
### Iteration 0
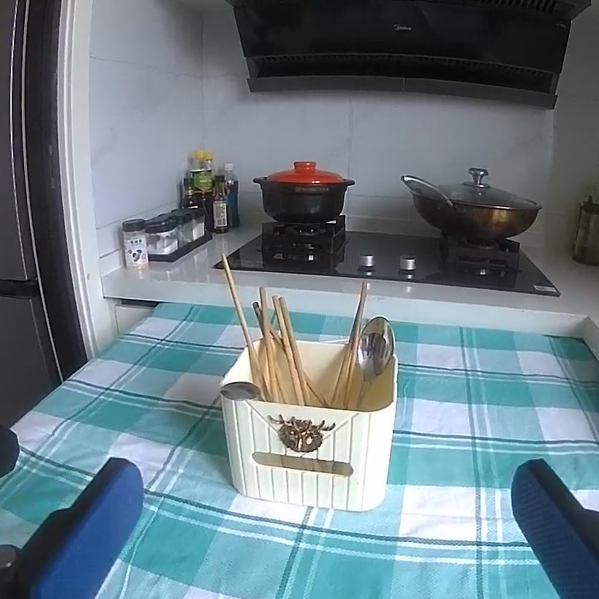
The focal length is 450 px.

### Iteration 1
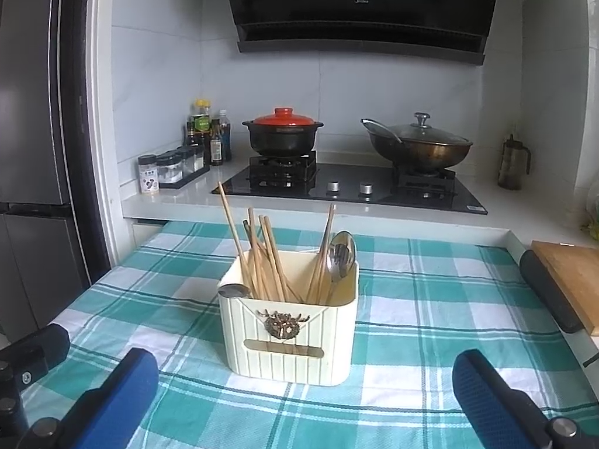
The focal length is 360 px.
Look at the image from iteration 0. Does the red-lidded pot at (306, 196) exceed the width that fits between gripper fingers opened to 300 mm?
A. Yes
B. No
B
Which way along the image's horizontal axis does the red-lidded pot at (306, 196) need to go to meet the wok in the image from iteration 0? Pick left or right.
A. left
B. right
B
